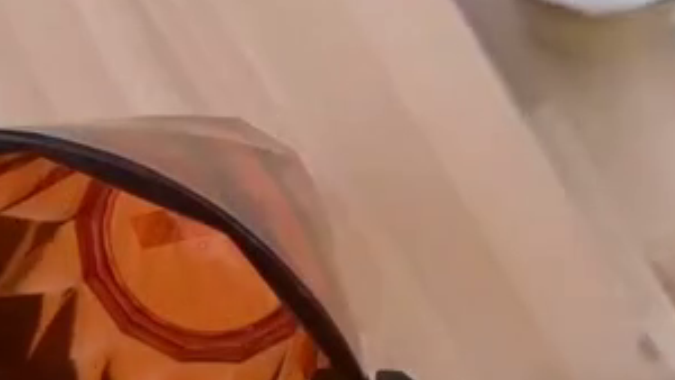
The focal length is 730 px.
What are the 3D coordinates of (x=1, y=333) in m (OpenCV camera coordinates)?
(-0.063, 0.027, 0.131)

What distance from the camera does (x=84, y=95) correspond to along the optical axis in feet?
0.932

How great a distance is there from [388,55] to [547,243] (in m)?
0.083

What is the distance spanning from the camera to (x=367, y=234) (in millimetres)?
256

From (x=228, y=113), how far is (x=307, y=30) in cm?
4.1

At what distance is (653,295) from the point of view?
0.371 metres

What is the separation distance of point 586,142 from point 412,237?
0.168m

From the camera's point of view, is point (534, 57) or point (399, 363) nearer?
point (399, 363)

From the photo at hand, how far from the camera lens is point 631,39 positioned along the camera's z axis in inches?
14.82

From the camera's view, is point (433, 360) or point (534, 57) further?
point (534, 57)

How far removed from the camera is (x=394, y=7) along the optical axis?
25.5cm

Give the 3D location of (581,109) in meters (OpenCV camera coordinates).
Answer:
(0.124, -0.040, 0.382)

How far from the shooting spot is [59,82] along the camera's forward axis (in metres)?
0.287

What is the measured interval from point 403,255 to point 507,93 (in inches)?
2.51

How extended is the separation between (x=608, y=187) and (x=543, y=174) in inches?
5.98

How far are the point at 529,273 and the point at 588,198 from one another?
15.3 centimetres

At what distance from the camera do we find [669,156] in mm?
371

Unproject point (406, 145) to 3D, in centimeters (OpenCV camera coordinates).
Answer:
(2.3, -1.5, 25.4)

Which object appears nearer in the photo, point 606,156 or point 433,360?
point 433,360

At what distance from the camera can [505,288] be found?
245 mm

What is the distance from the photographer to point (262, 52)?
0.267 meters
